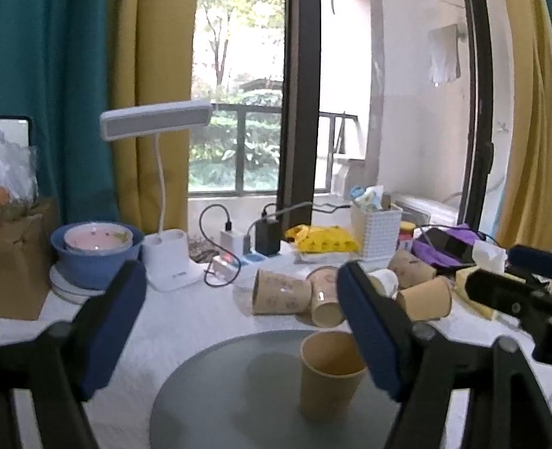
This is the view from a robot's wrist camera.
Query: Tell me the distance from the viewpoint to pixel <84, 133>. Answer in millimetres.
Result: about 444 mm
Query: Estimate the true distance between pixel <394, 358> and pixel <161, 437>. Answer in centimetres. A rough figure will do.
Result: about 27 cm
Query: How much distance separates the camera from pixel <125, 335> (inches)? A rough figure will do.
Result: about 3 in
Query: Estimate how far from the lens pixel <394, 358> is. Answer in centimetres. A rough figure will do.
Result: about 8 cm
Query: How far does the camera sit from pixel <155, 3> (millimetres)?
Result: about 389 mm
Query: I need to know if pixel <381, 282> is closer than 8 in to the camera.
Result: no
